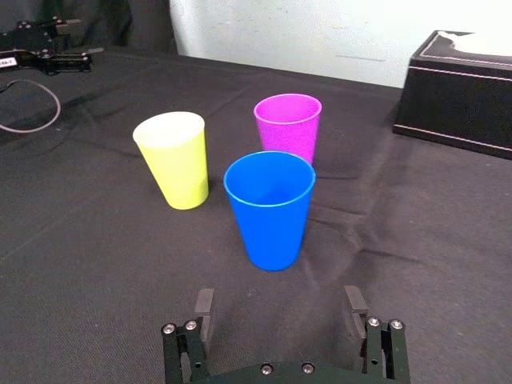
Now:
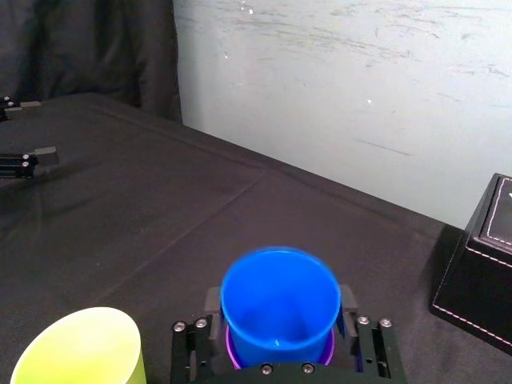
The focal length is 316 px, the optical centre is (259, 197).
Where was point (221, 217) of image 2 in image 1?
[232, 103]
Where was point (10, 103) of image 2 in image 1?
[59, 21]
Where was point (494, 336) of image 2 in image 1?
[434, 133]
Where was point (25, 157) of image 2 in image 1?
[83, 54]
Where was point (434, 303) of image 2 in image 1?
[394, 123]
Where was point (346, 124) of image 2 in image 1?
[326, 43]
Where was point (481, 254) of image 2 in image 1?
[418, 68]
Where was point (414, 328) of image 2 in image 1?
[381, 140]
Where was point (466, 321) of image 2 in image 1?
[416, 128]
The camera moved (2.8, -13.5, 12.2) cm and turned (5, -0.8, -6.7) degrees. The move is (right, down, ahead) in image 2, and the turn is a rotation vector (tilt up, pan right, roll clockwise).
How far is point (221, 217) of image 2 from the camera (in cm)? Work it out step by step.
In image 1: (232, 103)
Lens distortion: small
Corrected for the turn = (232, 103) rotated by (-5, 0.8, 6.7) degrees = (246, 130)
Parallax in y = 130 − 217 = -87 px
Pixels from centre = 130 − 197 = -67 px
Depth = (focal length × move down − pixels from centre × move ahead) ÷ parallax = (316 × (-13.5) − (-67) × 12.2) ÷ (-87) = (-4266 − (-817.4)) ÷ (-87) = -3448.6 ÷ (-87) = 39.6 cm
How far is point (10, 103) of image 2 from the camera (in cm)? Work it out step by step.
In image 1: (59, 21)
Lens distortion: small
Corrected for the turn = (59, 21) rotated by (-5, 0.8, 6.7) degrees = (93, 36)
Parallax in x = 93 − 10 = 83 px
Pixels from centre = 93 − 259 = -166 px
Depth = (focal length × move right − pixels from centre × move ahead) ÷ parallax = (316 × 2.8 − (-166) × 12.2) ÷ 83 = (884.8 − (-2025.2)) ÷ 83 = 2910 ÷ 83 = 35.1 cm
